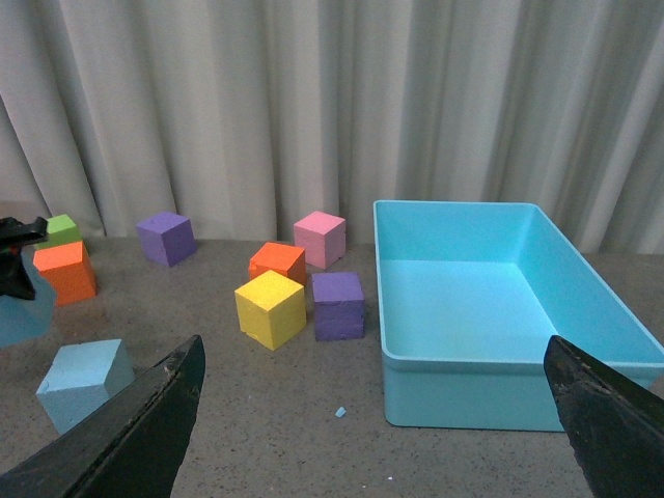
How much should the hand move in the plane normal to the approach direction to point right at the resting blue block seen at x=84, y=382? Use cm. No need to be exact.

23 centimeters left and 21 centimeters down

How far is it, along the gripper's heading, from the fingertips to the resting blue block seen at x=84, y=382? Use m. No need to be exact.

0.18 meters

